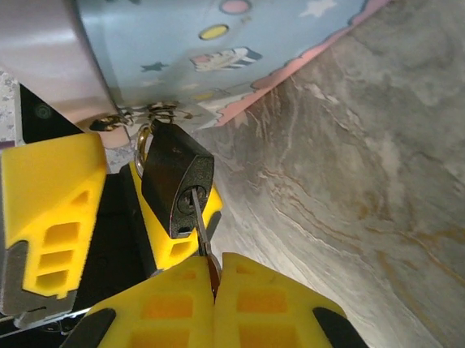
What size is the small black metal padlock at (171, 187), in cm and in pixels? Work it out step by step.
True size ≈ 3.6 cm
Edges: (163, 227), (184, 131)
Apparent size = √((184 − 163)² + (227 − 131)²) = 98 px
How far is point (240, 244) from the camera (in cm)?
21.8
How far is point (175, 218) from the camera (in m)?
0.111
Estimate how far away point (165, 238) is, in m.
0.132
